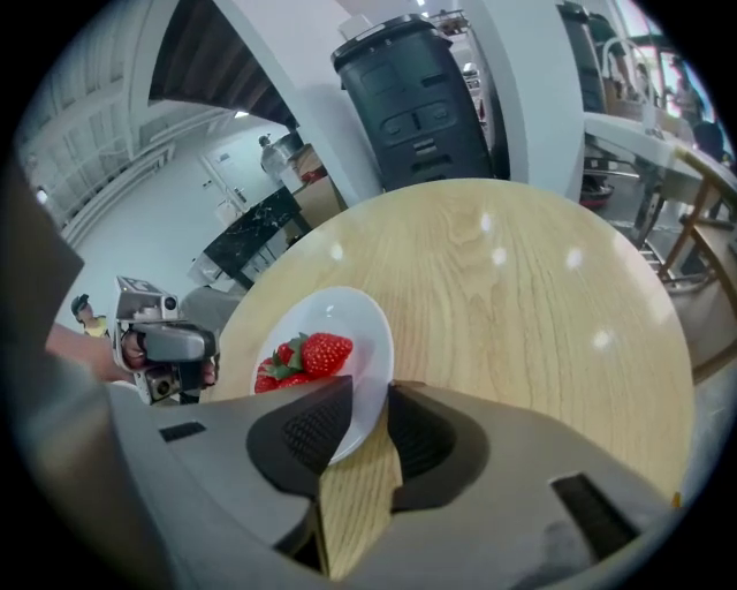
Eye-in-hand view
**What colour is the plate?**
White

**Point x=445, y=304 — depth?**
around 122 millimetres

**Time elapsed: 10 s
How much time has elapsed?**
10 seconds have elapsed.

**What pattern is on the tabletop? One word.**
Woodgrain

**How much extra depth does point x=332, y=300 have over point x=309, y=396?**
around 81 millimetres

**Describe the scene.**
A gripper reaches over a round table towards a plate of strawberries, with another hand-held device off to the left. Behind the table are a large dark bin, white pillars and a room with more furniture. A few people can be seen in the background.

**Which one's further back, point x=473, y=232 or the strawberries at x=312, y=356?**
point x=473, y=232

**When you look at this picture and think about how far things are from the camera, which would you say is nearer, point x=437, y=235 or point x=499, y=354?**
point x=499, y=354

